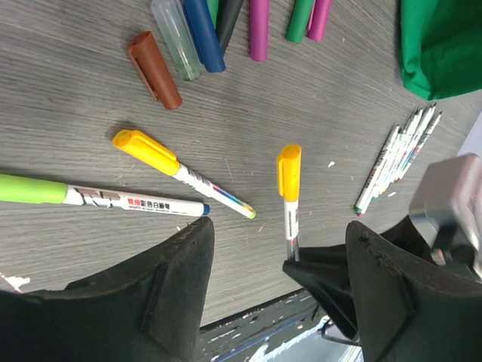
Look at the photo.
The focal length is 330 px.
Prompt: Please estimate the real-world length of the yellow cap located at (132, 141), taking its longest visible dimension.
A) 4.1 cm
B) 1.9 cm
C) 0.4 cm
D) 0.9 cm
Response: A

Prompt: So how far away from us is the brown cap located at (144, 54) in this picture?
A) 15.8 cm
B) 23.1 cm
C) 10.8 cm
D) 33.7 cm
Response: A

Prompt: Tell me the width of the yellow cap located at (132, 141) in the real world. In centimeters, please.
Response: 1.4 cm

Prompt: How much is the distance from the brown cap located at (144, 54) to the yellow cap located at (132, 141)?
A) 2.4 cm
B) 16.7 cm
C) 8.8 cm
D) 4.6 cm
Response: D

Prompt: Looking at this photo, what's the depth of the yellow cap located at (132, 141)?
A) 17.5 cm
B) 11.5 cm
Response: A

